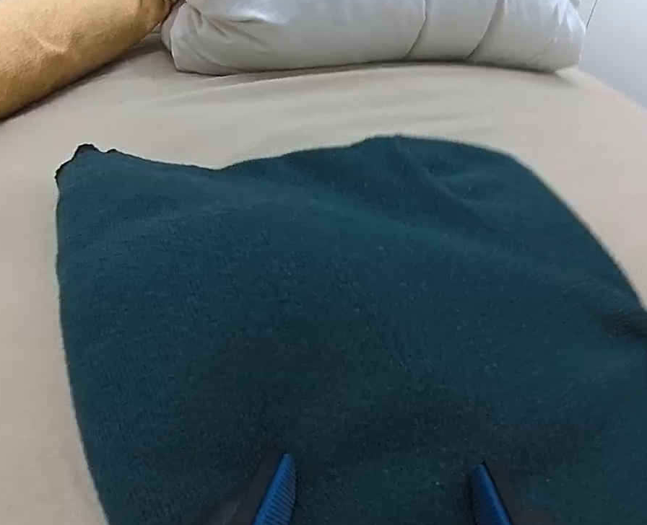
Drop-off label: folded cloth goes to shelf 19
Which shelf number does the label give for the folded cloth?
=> The label says the folded cloth goes to shelf 19.
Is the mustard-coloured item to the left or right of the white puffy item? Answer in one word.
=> Left
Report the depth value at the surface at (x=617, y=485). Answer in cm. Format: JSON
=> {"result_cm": 12.2}
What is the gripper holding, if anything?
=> The gripper doesn't appear to be holding anything, as its tips are apart with nothing gripped between them.
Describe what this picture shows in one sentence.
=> A dark teal cloth lies spread on a beige sheet, with a white pillow-like item and a mustard-coloured fabric item behind it and two blue-and-black gripper tips at the bottom edge.
